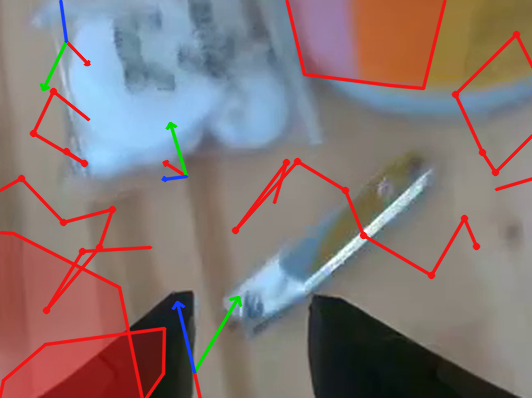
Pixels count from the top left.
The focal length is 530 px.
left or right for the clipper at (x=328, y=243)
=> right
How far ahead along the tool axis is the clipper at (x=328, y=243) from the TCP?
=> around 6.5 centimetres
